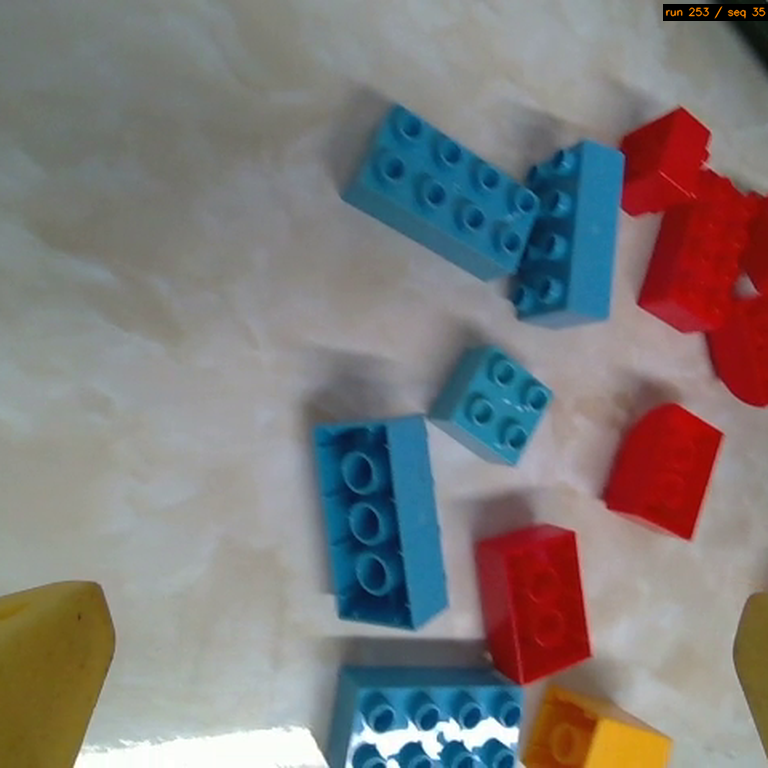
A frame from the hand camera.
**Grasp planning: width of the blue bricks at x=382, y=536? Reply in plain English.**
1.5 inches, roughly.

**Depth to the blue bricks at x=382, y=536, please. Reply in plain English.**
7.5 inches.

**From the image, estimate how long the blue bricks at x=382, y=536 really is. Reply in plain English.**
I'd say 2.5 inches.

